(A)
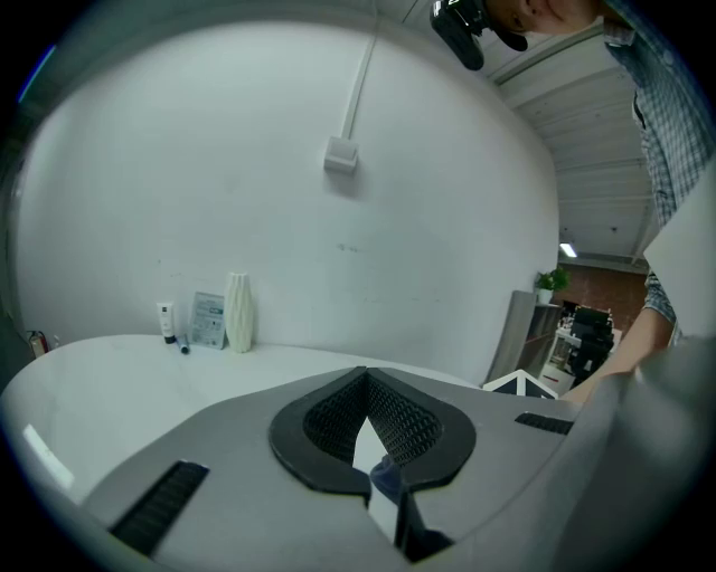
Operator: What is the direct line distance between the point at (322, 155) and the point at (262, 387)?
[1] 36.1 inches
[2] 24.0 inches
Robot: [2] 24.0 inches
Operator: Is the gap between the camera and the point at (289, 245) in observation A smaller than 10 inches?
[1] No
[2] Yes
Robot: [1] No
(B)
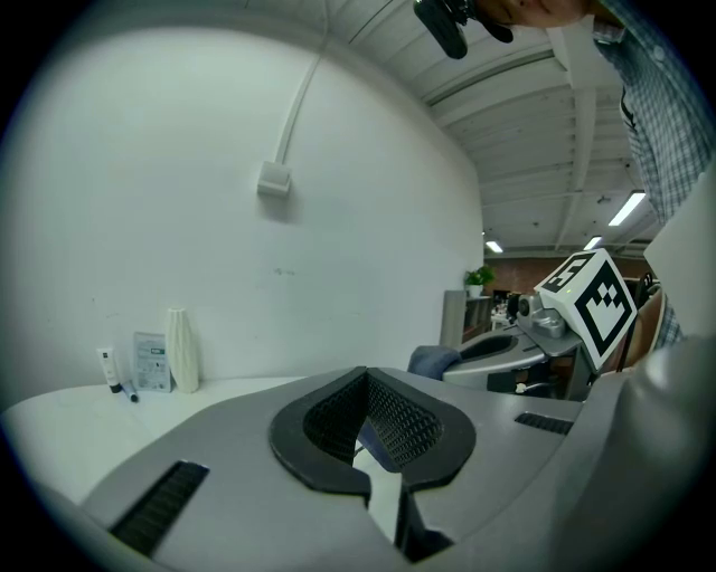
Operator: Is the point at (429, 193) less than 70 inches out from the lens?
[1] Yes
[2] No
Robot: [1] Yes
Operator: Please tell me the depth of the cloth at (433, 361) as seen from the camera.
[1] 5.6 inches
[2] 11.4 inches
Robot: [1] 5.6 inches
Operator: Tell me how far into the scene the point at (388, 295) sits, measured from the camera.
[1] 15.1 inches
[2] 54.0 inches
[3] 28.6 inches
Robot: [3] 28.6 inches
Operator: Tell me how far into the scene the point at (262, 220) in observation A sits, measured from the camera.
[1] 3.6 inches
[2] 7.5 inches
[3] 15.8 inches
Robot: [3] 15.8 inches
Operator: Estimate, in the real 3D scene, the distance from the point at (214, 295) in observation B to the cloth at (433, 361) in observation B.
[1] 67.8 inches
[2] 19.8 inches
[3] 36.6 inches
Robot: [2] 19.8 inches
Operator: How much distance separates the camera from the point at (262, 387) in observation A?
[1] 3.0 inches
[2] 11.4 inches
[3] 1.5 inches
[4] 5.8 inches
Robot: [2] 11.4 inches
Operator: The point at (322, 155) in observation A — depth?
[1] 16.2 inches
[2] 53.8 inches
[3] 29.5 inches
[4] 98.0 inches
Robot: [1] 16.2 inches
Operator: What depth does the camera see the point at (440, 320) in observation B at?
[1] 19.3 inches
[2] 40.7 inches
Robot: [2] 40.7 inches
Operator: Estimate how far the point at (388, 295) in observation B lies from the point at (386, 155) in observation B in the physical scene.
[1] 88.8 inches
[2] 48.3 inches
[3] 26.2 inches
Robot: [3] 26.2 inches
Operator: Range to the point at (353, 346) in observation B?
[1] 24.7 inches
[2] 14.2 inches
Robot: [1] 24.7 inches
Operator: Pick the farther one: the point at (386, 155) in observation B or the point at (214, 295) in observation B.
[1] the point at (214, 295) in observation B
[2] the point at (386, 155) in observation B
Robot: [2] the point at (386, 155) in observation B
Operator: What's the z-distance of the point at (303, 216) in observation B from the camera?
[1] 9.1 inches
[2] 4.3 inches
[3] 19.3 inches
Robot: [3] 19.3 inches
